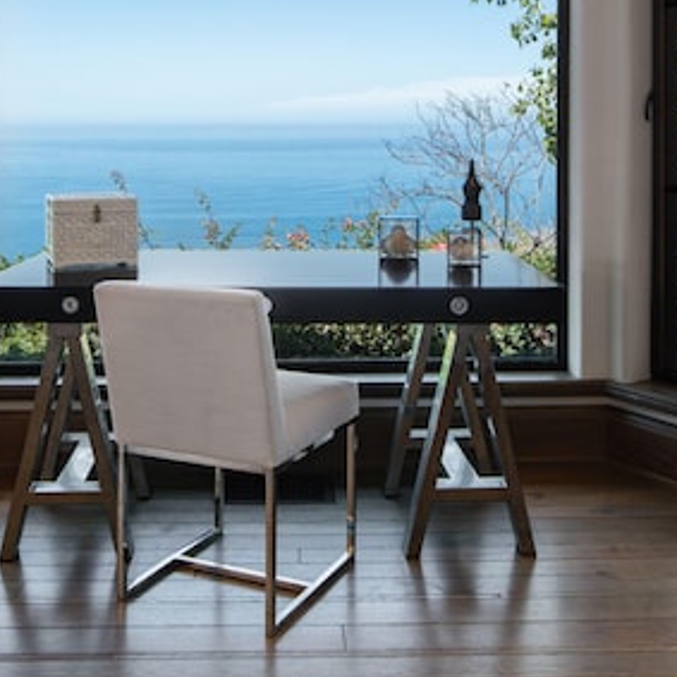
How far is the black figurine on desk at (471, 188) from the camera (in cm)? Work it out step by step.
Edge pixels: (472, 159), (470, 224)
Physical size ≈ 20.3 cm
Size in the image = √((472 − 470)² + (224 − 159)²) = 65 px
Focal length ≈ 1190 px
Distance = focal length × physical size ÷ size in the image = 1190 × 20.3 ÷ 65 = 371.6 cm
